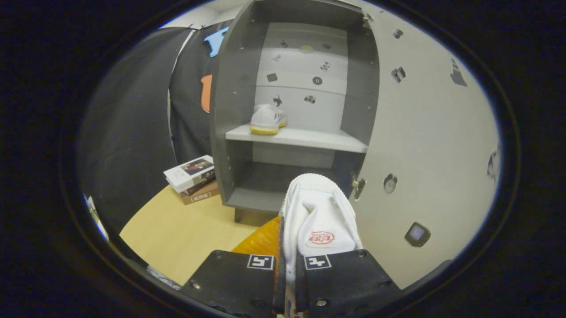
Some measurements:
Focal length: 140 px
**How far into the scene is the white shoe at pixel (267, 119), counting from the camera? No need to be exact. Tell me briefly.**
The white shoe at pixel (267, 119) appears at a camera distance of 30 centimeters.

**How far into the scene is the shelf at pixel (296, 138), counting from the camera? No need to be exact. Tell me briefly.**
The shelf at pixel (296, 138) appears at a camera distance of 33 centimeters.

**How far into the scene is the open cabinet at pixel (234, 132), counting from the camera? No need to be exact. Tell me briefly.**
The open cabinet at pixel (234, 132) appears at a camera distance of 33 centimeters.

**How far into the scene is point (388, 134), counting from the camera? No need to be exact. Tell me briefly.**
Point (388, 134) appears at a camera distance of 23 centimeters.

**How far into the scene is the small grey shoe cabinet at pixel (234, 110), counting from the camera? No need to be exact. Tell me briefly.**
The small grey shoe cabinet at pixel (234, 110) appears at a camera distance of 35 centimeters.

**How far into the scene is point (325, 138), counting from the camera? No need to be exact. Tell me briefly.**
Point (325, 138) appears at a camera distance of 35 centimeters.

